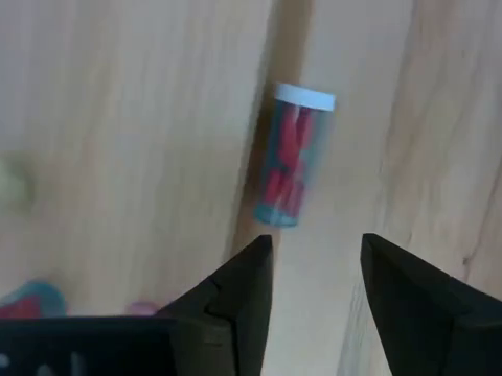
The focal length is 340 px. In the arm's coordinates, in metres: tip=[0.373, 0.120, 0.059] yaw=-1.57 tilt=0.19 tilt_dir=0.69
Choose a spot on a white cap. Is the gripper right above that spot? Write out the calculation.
White cap: at (309, 98)
Where the gripper would land: (321, 204)
Error right in the picture ≈ -0.006 m
Error up in the picture ≈ 0.051 m
Picture right, in the arm's axes = (cos(yaw), sin(yaw)) = (cos(-1.57), sin(-1.57)) = (0.001, -1.000)
Picture up, in the arm's axes = (-sin(yaw), cos(yaw)) = (1.000, 0.001)
Move = error right * picture right + error up * picture up = -0.006 * (0.001, -1.000) + 0.051 * (1.000, 0.001) = (0.051, 0.006) m
Target = tip + move = (0.373, 0.120) + (0.051, 0.006) = (0.424, 0.126) m
Length of the move = sqrt(0.051^2 + 0.006^2) = 0.051 m
Lined up (within 0.02 m)? 0.051 >= 0.02, so no
